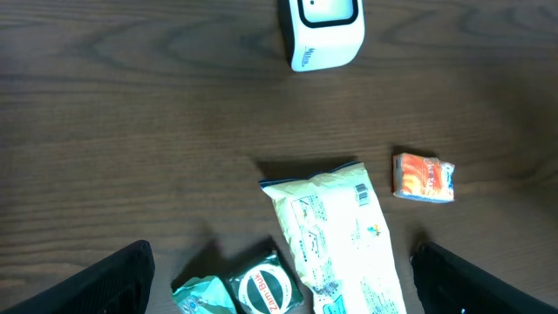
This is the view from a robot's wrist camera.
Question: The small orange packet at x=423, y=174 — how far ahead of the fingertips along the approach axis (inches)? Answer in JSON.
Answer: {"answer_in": 8.9}

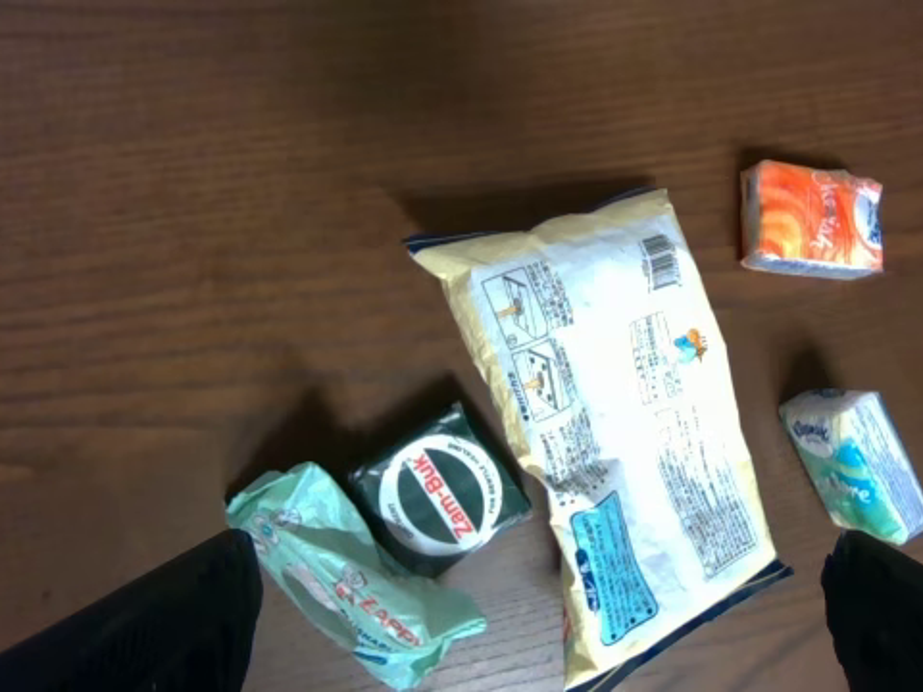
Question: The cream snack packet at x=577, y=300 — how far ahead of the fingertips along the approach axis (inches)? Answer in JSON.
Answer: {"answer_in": 6.9}

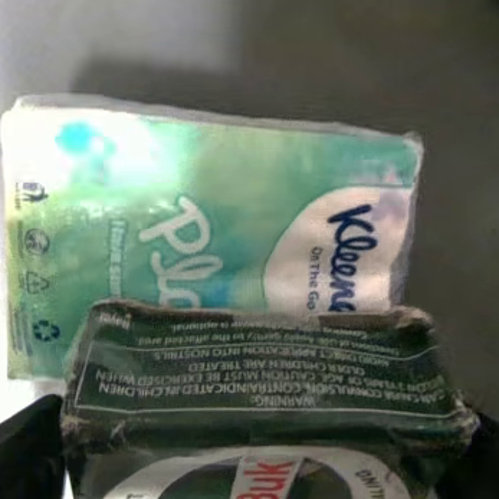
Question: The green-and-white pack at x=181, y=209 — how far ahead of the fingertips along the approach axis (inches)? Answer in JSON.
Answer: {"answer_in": 0.3}

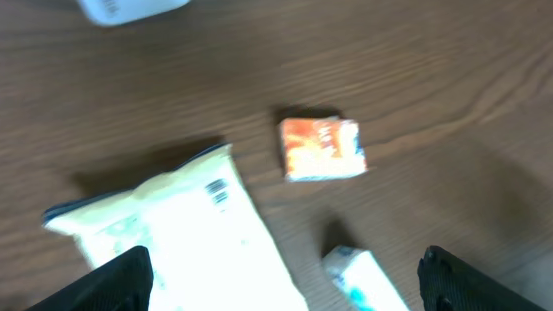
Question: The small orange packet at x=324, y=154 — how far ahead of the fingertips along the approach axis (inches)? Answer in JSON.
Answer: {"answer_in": 6.9}

